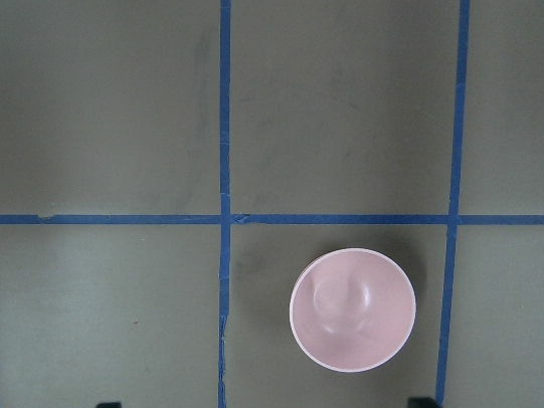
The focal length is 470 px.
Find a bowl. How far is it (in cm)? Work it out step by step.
Position in the image: (353, 296)
Opposite edges: (290, 310), (415, 310)
Span in pixels = 415 - 290 = 125 px
Actual span ≈ 12.1 cm
Distance from the camera = focal length * actual span / span in pixels = 470 * 12.1 / 125 = 45.5 cm
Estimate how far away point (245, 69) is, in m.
0.461
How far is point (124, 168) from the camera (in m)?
0.470
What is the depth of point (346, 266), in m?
0.481
